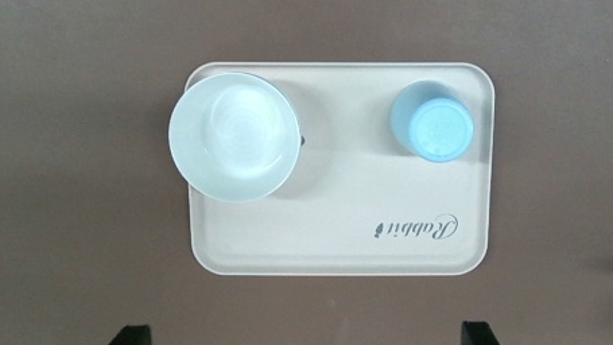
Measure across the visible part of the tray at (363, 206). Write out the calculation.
Actual size ≈ 22.1 cm
Opposite edges: (340, 64), (340, 274)
Apparent size = 274 - 64 = 210 px
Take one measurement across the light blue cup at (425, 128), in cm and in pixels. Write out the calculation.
Actual size ≈ 6.3 cm
Opposite edges: (406, 148), (457, 97)
Apparent size = √((457 - 406)² + (148 - 97)²) = 72 px
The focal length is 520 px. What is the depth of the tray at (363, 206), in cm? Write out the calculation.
Distance = focal length · actual size / apparent size = 520 · 22.1 / 210 = 54.7 cm
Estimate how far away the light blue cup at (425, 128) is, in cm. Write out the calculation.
Distance = focal length · actual size / apparent size = 520 · 6.3 / 72 = 45.5 cm
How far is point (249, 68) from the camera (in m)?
0.520
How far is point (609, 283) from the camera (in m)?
0.559
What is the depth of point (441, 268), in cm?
55.4
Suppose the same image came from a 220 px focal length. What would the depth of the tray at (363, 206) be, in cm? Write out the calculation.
Distance = focal length · actual size / apparent size = 220 · 22.1 / 210 = 23.2 cm
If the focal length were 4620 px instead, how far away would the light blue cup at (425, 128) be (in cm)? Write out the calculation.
Distance = focal length · actual size / apparent size = 4620 · 6.3 / 72 = 404.2 cm
